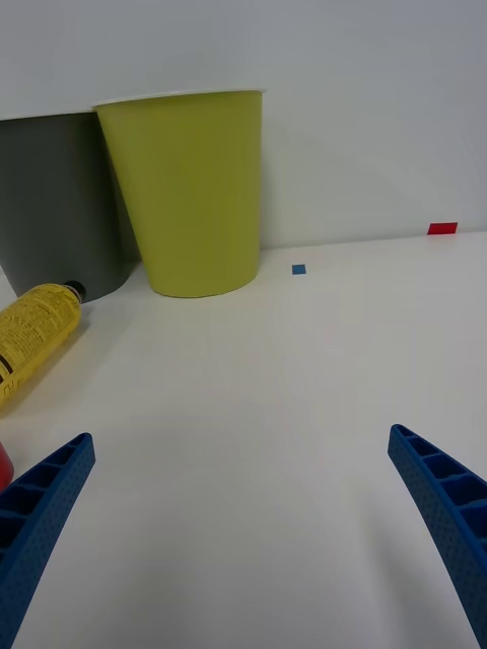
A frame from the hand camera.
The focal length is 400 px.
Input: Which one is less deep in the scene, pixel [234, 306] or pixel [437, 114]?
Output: Pixel [234, 306]
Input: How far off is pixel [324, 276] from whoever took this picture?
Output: Roughly 535 mm
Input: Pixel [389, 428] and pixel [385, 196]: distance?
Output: Roughly 452 mm
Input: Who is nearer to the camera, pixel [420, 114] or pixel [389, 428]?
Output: Pixel [389, 428]
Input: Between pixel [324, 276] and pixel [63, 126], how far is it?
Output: Roughly 357 mm
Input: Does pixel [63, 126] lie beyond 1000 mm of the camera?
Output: No
